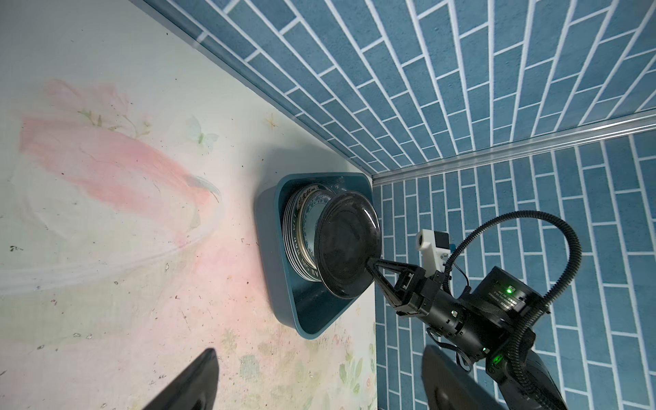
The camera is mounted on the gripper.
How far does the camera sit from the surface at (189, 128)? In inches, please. About 12.0 in.
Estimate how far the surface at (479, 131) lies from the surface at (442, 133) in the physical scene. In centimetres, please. About 8.7 cm.
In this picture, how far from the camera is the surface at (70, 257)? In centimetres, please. About 21.0 cm.
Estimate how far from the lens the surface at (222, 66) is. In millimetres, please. About 367 mm.
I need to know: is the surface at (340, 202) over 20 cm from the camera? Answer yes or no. Yes.
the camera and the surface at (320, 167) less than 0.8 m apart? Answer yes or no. Yes.
